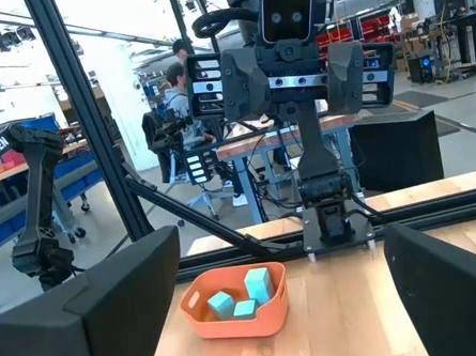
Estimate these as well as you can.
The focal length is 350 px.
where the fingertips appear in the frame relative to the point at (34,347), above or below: above
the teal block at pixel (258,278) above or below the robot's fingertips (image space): below
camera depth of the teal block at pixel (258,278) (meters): 0.50
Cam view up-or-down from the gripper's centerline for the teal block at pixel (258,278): down
